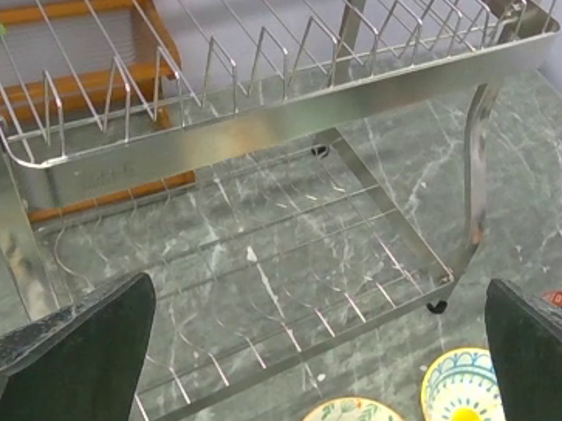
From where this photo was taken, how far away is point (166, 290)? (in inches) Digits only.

26.1

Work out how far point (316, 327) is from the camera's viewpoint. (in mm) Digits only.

657

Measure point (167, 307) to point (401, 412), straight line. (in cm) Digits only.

26.6

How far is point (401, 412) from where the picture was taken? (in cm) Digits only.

60.5

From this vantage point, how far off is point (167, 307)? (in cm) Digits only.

65.1

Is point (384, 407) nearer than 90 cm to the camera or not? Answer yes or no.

yes

